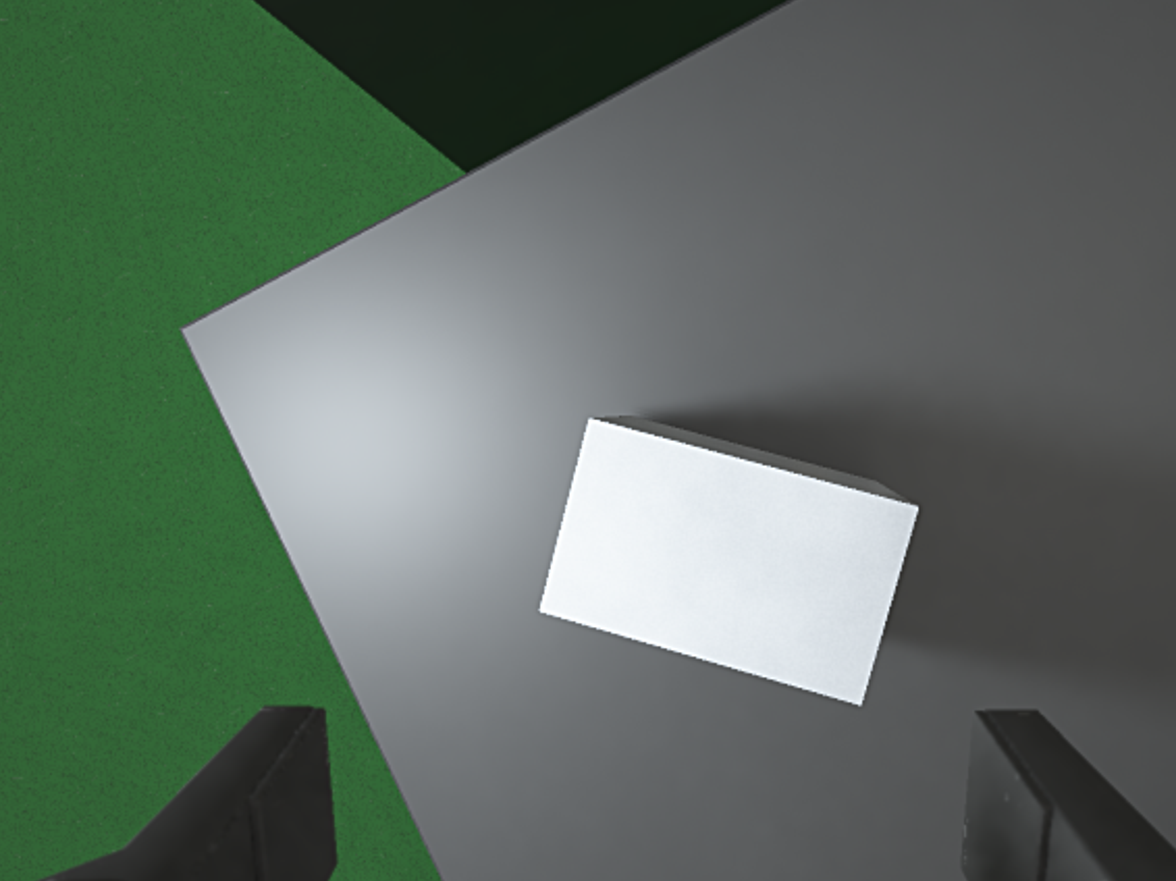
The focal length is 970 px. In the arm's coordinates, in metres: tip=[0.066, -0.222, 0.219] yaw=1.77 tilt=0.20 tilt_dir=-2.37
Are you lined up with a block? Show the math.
Block: at (730, 553)
Spot straight below the gripper: (712, 553)
Error right in the picture ≈ 0.005 m
Error up in the picture ≈ 0.000 m
Picture right, in the arm's axes = (cos(yaw), sin(yaw)) = (cos(1.77), sin(1.77)) = (-0.198, 0.980)
Picture up, in the arm's axes = (-sin(yaw), cos(yaw)) = (-0.980, -0.198)
Move = error right × picture right + error up × picture up = 0.005 × (-0.198, 0.980) + 0.000 × (-0.980, -0.198) = (-0.001, 0.005) m
New position = tip + move = (0.066, -0.222) + (-0.001, 0.005) = (0.065, -0.217) m
Length of the move = √((-0.001)² + 0.005²) = 0.005 m
Lined up (within 0.02 m)? 0.005 < 0.02, so yes
